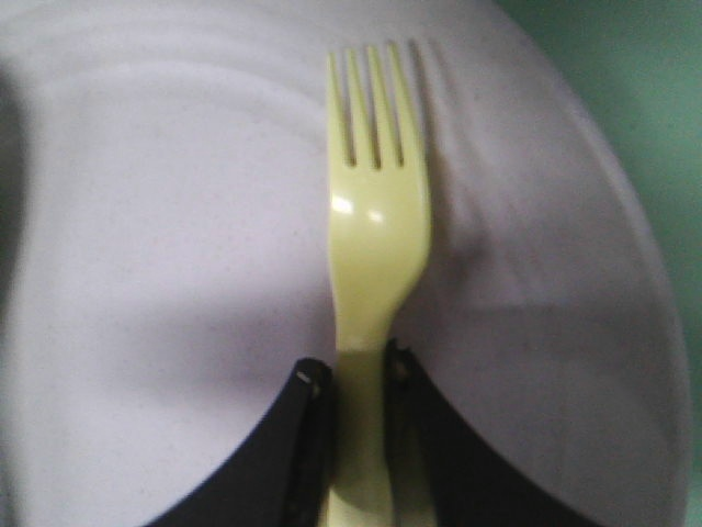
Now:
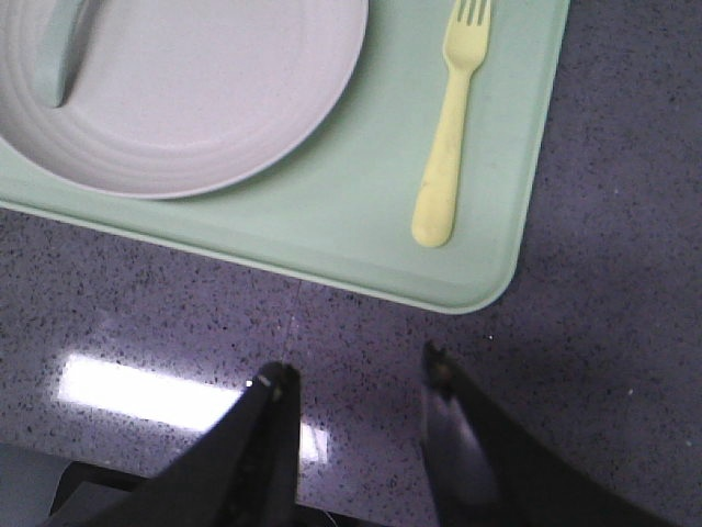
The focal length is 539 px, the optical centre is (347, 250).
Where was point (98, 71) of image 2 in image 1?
out of view
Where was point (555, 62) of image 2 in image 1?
out of view
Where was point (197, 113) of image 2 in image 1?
out of view
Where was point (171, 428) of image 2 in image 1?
out of view
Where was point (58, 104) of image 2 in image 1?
out of view
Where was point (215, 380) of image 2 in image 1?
out of view
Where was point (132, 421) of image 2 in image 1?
out of view
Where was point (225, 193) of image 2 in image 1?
out of view
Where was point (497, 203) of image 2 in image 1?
out of view
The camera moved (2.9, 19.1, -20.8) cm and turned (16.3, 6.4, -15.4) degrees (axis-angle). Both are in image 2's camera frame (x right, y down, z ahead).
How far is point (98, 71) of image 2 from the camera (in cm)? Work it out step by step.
Same point in image 1: out of view, so can't triangulate
Depth ≈ 31.7 cm
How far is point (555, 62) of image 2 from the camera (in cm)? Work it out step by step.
Same point in image 1: out of view, so can't triangulate
Depth ≈ 31.6 cm
